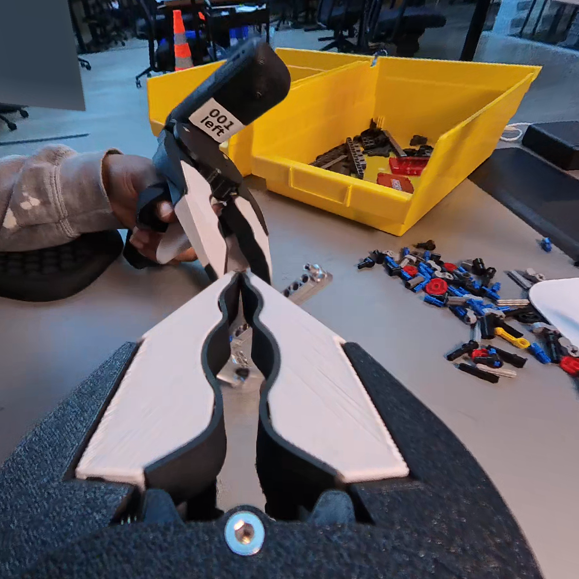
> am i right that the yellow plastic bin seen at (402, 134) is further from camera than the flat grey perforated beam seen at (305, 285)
Yes.
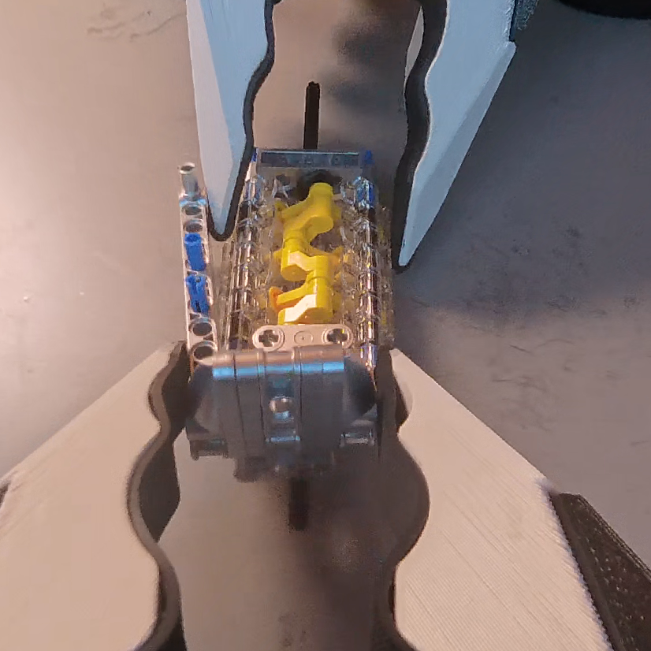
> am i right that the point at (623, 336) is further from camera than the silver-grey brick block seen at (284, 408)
Yes.
